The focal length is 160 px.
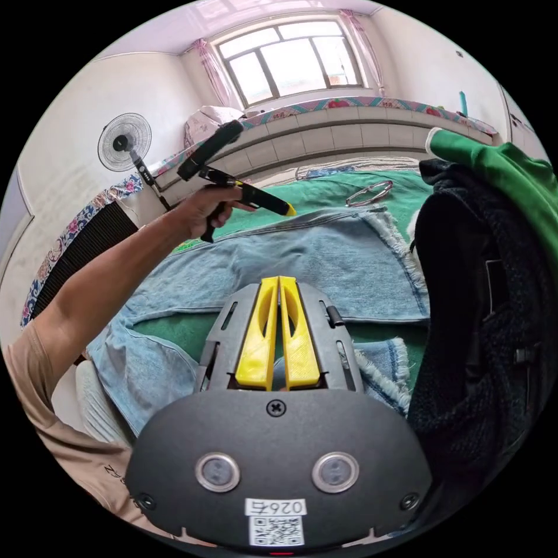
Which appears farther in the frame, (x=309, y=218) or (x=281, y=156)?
(x=281, y=156)

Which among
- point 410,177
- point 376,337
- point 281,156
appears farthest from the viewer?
point 281,156

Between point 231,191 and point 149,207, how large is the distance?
1.75m

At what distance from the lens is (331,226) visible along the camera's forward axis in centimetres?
32.3

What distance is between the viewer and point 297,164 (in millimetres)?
1131

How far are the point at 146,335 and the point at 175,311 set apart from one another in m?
0.12

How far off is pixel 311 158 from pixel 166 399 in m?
1.50

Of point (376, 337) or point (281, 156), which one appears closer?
point (376, 337)

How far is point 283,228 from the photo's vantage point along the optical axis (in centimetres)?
36.6

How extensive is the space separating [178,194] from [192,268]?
1527 mm

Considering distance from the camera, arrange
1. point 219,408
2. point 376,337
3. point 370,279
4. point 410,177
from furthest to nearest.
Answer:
1. point 410,177
2. point 370,279
3. point 376,337
4. point 219,408

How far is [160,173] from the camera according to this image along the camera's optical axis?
1201 millimetres

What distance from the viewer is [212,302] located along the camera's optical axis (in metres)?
0.29

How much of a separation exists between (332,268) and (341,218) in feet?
0.41

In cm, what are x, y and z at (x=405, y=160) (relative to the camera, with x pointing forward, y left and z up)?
(47.2, -54.4, 51.8)

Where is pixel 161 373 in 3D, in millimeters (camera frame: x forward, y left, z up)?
(222, 213, -169)

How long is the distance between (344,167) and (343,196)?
0.865 ft

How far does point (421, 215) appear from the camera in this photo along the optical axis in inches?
4.20

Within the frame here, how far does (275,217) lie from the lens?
42.7 centimetres

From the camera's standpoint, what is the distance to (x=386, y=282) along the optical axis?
21.5 cm

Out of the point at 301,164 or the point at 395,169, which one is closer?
the point at 395,169

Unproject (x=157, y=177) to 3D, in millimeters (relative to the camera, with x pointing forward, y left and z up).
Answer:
(1226, 1246, 1042)

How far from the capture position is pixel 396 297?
0.20 meters
